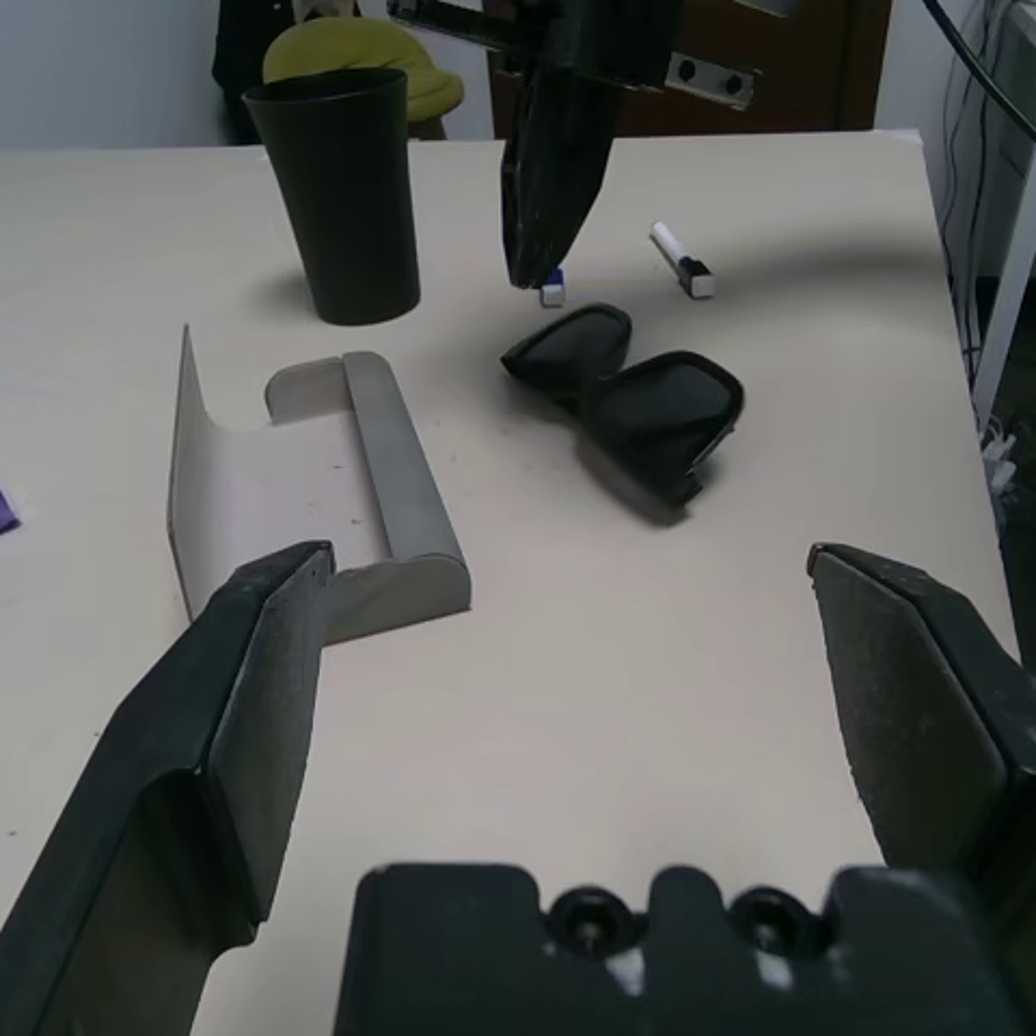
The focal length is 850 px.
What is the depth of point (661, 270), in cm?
48.7
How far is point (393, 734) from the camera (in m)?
0.23
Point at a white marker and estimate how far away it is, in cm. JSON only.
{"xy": [696, 279], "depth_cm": 44.4}
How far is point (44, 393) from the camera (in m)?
0.43
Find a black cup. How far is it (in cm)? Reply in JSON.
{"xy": [331, 128], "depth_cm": 39.1}
